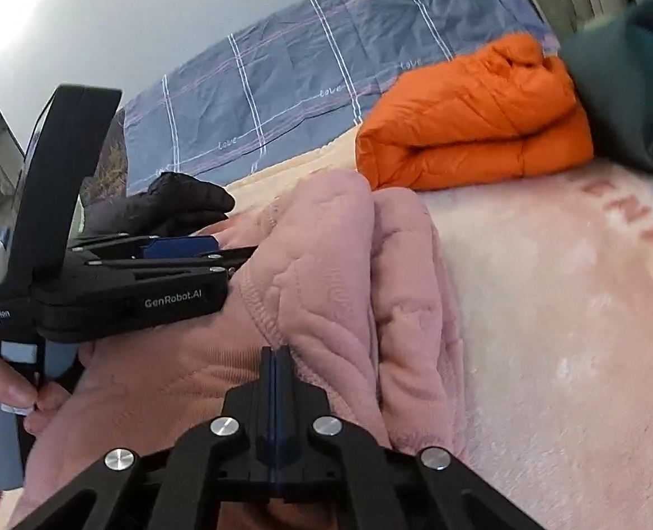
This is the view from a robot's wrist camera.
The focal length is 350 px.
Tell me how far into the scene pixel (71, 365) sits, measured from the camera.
The camera is 13 cm from pixel (71, 365).
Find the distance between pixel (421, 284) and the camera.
I'd estimate 15 cm.
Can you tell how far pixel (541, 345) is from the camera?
The camera is 14 cm from pixel (541, 345).
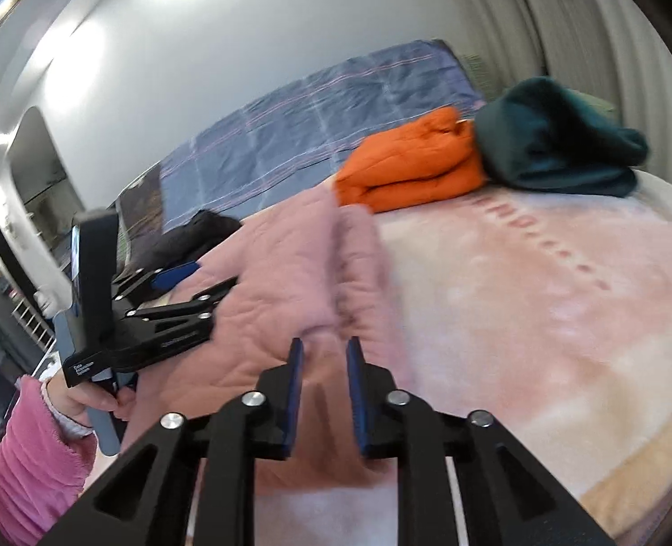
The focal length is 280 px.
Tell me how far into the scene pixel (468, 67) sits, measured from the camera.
The camera is 86 cm from pixel (468, 67).
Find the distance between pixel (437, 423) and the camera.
I'd estimate 6 cm.
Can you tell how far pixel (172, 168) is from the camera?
The camera is 115 cm from pixel (172, 168).
